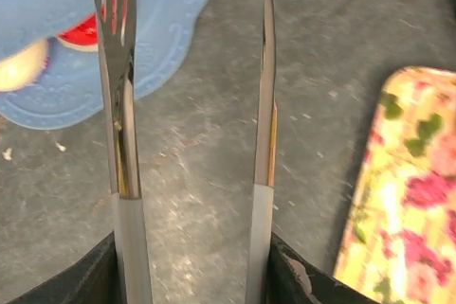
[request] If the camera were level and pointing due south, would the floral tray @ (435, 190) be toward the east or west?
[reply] west
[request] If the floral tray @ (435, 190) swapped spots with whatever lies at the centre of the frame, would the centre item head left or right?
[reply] right
